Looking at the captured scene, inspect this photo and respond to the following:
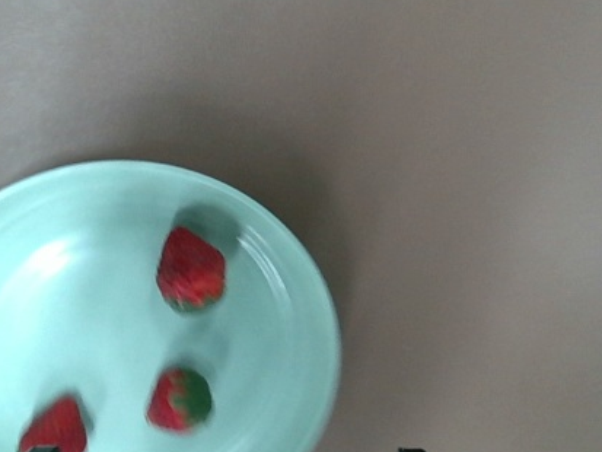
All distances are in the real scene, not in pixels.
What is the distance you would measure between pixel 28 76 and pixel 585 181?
0.927 ft

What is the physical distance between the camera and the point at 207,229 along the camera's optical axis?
0.259m

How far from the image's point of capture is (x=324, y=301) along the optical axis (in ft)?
0.888

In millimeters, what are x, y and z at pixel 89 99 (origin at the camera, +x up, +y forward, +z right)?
(54, 240, -91)

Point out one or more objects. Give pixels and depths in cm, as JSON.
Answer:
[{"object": "plate", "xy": [15, 312], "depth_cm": 24.7}]

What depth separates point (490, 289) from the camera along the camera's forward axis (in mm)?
315

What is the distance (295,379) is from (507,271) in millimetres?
131

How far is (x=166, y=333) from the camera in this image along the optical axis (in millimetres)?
269

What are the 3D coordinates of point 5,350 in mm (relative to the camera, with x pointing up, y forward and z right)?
(-57, 250, -137)

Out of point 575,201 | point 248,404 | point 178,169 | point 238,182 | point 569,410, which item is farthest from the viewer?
point 569,410

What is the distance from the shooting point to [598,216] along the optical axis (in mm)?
321

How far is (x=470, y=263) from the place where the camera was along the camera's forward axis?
0.307 metres

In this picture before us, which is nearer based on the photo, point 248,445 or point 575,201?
point 248,445

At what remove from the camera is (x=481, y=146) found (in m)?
0.293

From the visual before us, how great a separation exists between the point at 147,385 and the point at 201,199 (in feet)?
0.326

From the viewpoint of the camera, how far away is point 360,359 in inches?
11.98

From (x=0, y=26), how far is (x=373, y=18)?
161 mm

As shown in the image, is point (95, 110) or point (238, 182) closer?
point (95, 110)
